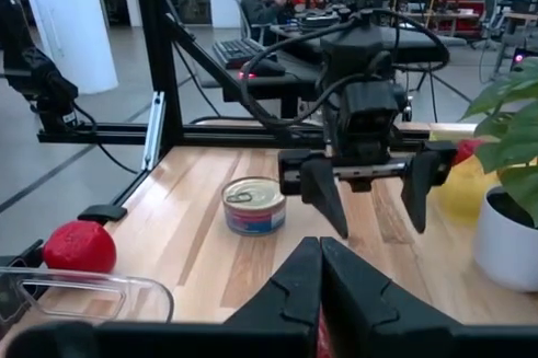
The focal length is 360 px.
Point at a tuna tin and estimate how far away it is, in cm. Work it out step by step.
Position in the image: (252, 197)
Edge pixels: (224, 206), (284, 206)
Size in pixels = 284 − 224 = 60 px
True size ≈ 7.5 cm
Depth = focal length × true size ÷ size in pixels = 360 × 7.5 ÷ 60 = 45.0 cm
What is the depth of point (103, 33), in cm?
358.0
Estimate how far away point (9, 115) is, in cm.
344.7
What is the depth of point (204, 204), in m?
0.52
